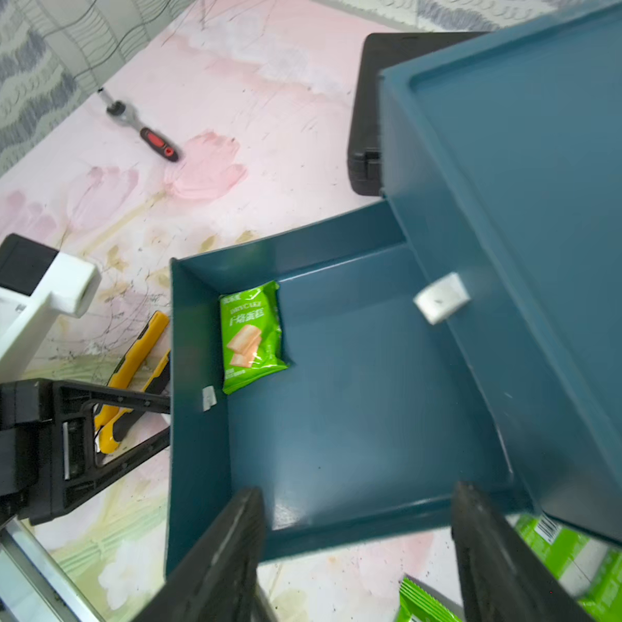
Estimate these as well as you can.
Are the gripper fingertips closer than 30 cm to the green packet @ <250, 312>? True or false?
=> True.
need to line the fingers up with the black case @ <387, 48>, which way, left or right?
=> Right.
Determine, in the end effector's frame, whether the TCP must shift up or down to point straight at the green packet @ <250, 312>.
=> Down.
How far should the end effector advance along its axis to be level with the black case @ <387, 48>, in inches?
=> 16.5 in.
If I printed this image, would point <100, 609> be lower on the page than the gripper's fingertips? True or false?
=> True.
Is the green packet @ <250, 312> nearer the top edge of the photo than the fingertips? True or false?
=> True.
